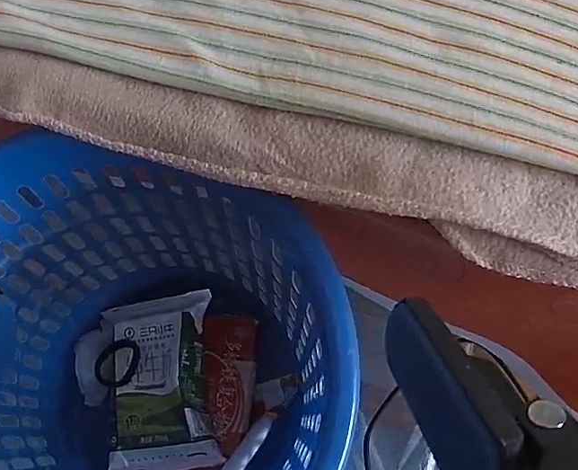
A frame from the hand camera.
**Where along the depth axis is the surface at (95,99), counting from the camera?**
19.9cm

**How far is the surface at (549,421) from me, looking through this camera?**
8.1cm

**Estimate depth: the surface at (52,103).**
20.3cm

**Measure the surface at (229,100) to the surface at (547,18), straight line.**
13.7cm

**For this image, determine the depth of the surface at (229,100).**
19.7cm

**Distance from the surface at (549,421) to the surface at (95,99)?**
18.7cm

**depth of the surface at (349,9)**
20.2cm

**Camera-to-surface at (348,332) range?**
22.1cm

